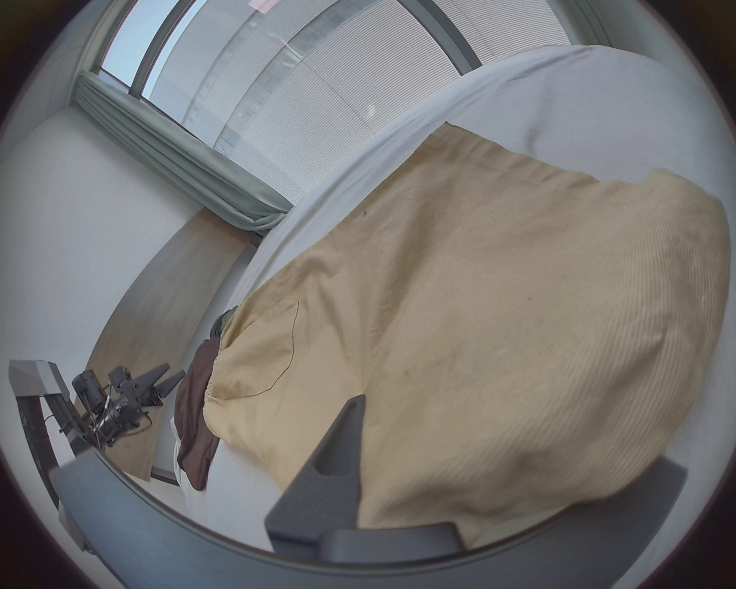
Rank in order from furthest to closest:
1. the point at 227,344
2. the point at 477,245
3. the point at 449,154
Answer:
the point at 227,344, the point at 449,154, the point at 477,245

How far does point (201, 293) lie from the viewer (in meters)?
0.84

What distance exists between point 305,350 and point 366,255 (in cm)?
11.3

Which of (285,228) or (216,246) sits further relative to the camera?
(216,246)

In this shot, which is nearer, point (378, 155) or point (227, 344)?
point (227, 344)

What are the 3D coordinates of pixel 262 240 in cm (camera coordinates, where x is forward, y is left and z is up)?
(122.8, 71.1, 37.0)

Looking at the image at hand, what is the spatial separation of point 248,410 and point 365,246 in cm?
23.5

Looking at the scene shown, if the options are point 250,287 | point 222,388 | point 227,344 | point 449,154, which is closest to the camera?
point 449,154

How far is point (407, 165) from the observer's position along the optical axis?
8.07 inches

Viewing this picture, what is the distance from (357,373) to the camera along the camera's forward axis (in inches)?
5.16

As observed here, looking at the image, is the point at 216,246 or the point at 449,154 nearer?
the point at 449,154

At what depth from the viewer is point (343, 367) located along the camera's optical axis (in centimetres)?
14.5

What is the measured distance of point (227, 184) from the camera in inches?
37.01

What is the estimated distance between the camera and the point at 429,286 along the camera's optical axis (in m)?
0.13

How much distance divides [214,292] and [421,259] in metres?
1.13

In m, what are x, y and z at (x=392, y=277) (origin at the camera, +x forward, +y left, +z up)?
(0.149, -0.019, 0.013)

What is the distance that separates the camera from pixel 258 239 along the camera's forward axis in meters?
1.26

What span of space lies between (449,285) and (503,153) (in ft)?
0.46

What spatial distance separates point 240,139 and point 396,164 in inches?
49.04

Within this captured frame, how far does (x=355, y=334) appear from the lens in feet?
0.50

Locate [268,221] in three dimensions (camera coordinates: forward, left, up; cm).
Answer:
(113.6, 62.7, 46.6)

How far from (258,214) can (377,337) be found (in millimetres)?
1310

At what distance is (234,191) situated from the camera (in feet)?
3.22
